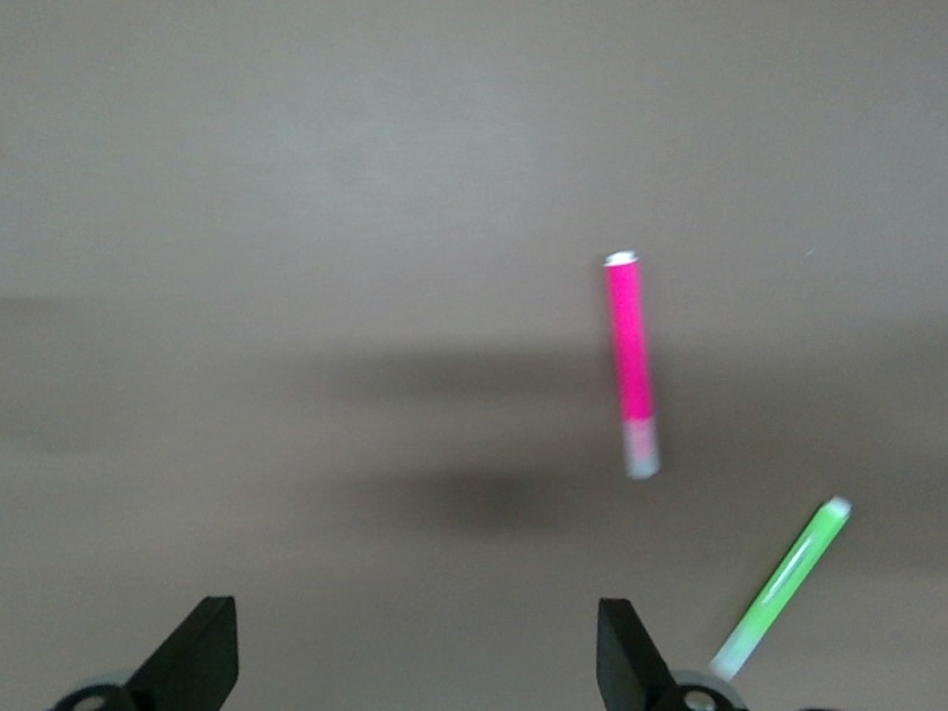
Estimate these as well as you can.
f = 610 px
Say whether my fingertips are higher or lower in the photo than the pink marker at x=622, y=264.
Lower.
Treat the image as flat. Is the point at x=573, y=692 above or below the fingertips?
Below.
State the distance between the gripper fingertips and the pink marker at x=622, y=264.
Approx. 240 millimetres.
